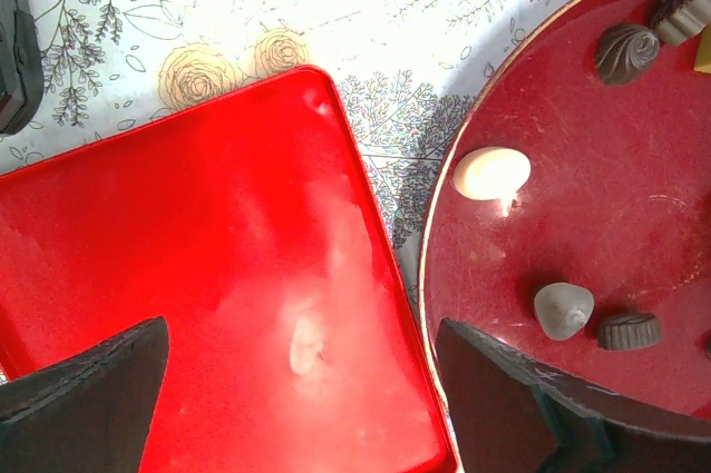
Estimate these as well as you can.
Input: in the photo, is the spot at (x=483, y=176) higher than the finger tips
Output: yes
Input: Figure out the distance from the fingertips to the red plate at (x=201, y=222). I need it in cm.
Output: 11.3
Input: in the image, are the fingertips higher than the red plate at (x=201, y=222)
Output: no
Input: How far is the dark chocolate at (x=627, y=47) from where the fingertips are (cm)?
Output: 22.2
